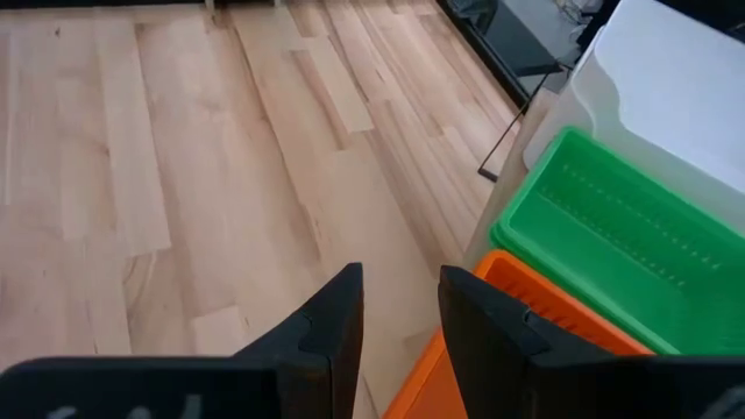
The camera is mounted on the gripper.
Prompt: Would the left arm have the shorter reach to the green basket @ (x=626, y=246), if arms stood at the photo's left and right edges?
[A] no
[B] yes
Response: A

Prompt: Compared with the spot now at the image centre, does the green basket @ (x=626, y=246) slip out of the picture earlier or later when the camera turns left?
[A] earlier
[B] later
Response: A

